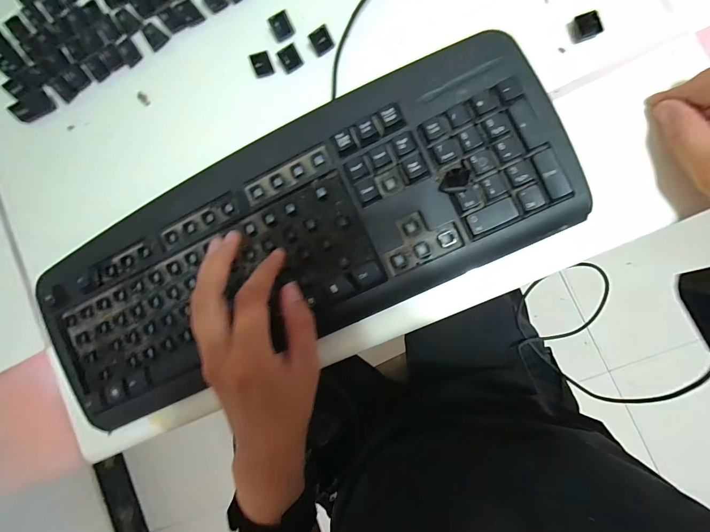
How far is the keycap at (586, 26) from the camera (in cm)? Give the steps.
Opposite edges: (569, 33), (601, 20)
True span ≈ 2.5 cm
Apparent span = √((601 - 569)² + (33 - 20)²) = 35 px
Focal length ≈ 320 px
Distance from the camera = focal length · true span / apparent span = 320 · 2.5 / 35 = 22.9 cm
